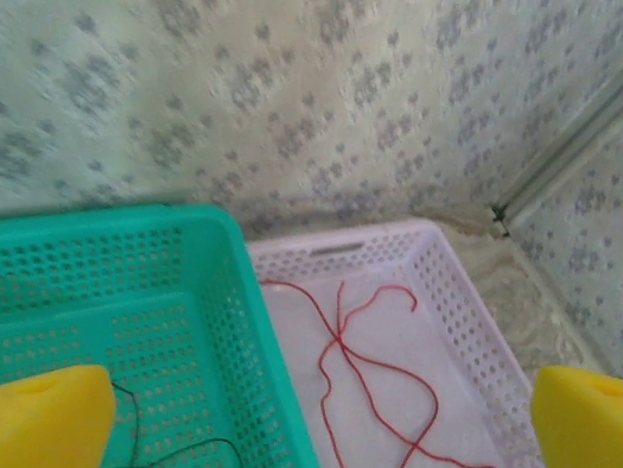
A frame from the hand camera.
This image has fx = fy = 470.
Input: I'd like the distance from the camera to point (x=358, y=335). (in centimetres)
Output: 52.2
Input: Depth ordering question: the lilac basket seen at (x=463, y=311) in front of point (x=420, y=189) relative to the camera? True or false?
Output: True.
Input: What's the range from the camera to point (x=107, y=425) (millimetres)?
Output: 96
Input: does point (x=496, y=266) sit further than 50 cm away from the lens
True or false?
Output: True.
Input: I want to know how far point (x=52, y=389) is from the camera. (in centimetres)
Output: 8.0
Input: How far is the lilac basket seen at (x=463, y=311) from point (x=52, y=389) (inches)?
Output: 19.3
